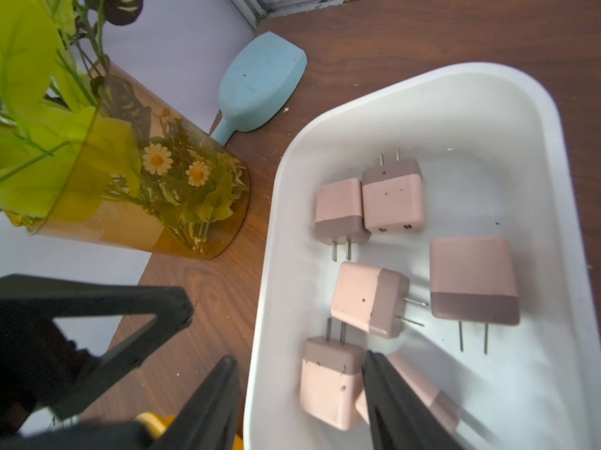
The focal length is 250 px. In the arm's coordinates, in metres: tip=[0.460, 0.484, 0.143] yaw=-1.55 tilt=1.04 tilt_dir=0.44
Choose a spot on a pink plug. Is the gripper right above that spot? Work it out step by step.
Pink plug: at (331, 382)
Spot straight below the gripper: (386, 363)
Gap right in the image ≈ -0.028 m
Gap up in the image ≈ -0.011 m
Image right, in the arm's axes = (cos(yaw), sin(yaw)) = (cos(-1.55), sin(-1.55)) = (0.021, -1.000)
Image up, in the arm's axes = (-sin(yaw), cos(yaw)) = (1.000, 0.021)
Move = gap right × image right + gap up × image up = -0.028 × (0.021, -1.000) + (-0.011) × (1.000, 0.021) = (-0.012, 0.028) m
Goal = tip + move = (0.460, 0.484) + (-0.012, 0.028) = (0.448, 0.512) m
Distance to move = √((-0.012)² + 0.028²) = 0.030 m
Lined up (within 0.02 m)? 0.030 ≥ 0.02, so no
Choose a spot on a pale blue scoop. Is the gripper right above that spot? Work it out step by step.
Pale blue scoop: at (259, 81)
Spot straight below the gripper: (386, 363)
Gap right in the image ≈ -0.107 m
Gap up in the image ≈ 0.314 m
Image right, in the arm's axes = (cos(yaw), sin(yaw)) = (cos(-1.55), sin(-1.55)) = (0.021, -1.000)
Image up, in the arm's axes = (-sin(yaw), cos(yaw)) = (1.000, 0.021)
Move = gap right × image right + gap up × image up = -0.107 × (0.021, -1.000) + 0.314 × (1.000, 0.021) = (0.312, 0.114) m
Goal = tip + move = (0.460, 0.484) + (0.312, 0.114) = (0.772, 0.598) m
Distance to move = √(0.312² + 0.114²) = 0.332 m
Lined up (within 0.02 m)? 0.332 ≥ 0.02, so no
